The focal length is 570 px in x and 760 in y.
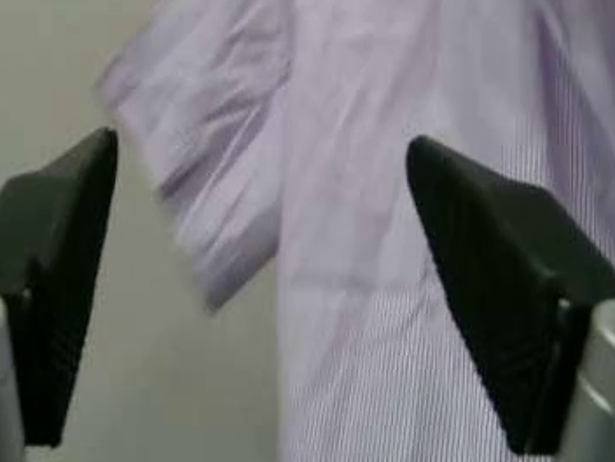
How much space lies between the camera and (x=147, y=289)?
2.097ft

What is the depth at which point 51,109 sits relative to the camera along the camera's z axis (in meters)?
0.605

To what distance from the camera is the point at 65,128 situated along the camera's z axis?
0.610 metres

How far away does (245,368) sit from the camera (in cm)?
68.9

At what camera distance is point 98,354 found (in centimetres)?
59.7

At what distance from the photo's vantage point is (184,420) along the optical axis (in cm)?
63.8

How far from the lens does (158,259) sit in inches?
25.68

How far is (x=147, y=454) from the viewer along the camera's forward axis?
0.608 meters

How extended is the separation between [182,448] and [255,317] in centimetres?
14.6

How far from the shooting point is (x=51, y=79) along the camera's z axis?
0.609 m

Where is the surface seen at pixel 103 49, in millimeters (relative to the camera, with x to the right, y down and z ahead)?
(-244, -162, 642)

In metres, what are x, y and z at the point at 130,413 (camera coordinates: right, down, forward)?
(-0.194, 0.150, 0.604)

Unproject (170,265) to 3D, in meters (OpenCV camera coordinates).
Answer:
(-0.164, 0.031, 0.659)
